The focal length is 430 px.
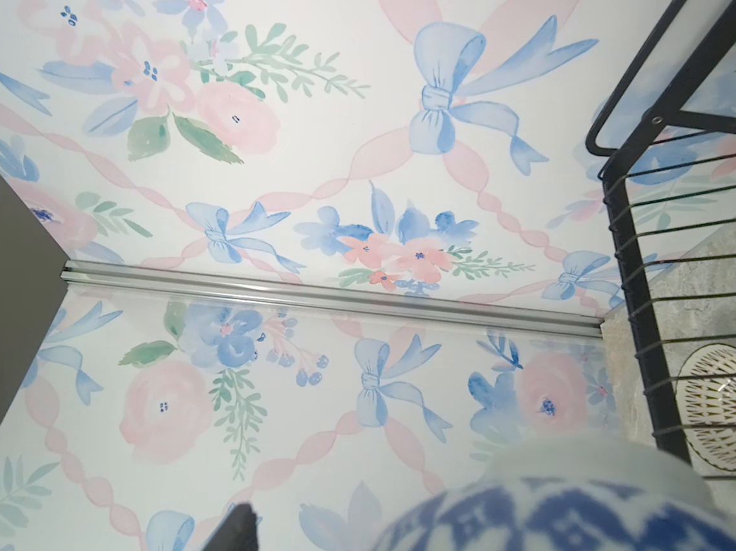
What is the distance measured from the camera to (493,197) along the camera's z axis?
0.544m

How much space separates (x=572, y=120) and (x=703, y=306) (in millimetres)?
294

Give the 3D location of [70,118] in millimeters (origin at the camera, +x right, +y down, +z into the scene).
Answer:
(-345, -171, 496)

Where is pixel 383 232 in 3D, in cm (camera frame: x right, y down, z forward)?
(2.0, -5.7, 62.2)

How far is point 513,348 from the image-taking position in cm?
77.6

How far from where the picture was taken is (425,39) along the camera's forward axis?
38.5 centimetres

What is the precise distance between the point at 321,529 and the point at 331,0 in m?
0.608

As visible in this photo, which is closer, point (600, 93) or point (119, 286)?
point (600, 93)

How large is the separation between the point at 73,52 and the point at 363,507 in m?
0.633

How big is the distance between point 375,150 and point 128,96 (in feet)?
0.896

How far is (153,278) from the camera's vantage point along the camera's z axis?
751mm

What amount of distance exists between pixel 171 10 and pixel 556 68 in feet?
1.143

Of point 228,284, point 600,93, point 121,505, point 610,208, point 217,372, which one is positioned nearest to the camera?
point 610,208

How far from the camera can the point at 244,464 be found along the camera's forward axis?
638 mm

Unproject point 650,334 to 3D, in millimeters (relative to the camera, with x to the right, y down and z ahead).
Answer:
(185, 37, 286)

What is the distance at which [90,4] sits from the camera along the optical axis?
0.387 m

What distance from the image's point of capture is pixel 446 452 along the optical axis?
0.680 meters

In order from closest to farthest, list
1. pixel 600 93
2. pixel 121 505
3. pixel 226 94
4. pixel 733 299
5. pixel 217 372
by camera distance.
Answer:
pixel 600 93
pixel 226 94
pixel 733 299
pixel 121 505
pixel 217 372

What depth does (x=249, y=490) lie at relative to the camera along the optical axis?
62.1 cm

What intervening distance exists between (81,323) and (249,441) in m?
0.350

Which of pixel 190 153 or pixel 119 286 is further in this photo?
pixel 119 286

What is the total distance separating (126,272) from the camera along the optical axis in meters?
0.749

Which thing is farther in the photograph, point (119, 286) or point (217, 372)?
point (119, 286)
